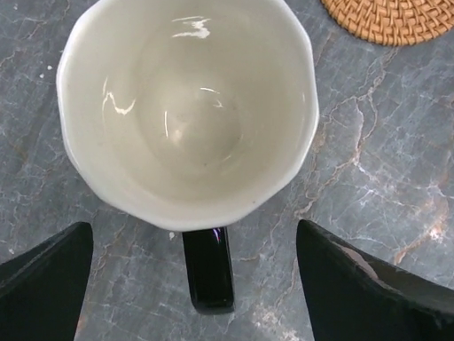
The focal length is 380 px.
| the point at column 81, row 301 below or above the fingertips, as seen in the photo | below |
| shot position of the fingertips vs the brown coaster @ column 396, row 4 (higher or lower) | lower |
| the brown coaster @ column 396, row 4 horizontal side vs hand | right |
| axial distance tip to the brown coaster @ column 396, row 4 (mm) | 141 |
